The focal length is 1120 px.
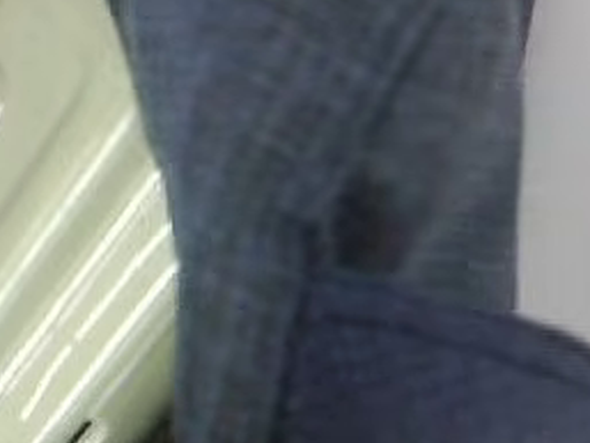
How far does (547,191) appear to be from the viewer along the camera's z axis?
0.23 metres

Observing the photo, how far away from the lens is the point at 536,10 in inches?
9.32

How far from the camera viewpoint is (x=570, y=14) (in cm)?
23.4

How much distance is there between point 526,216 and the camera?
0.23 metres

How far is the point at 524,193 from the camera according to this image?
235mm

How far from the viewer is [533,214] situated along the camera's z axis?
234 mm
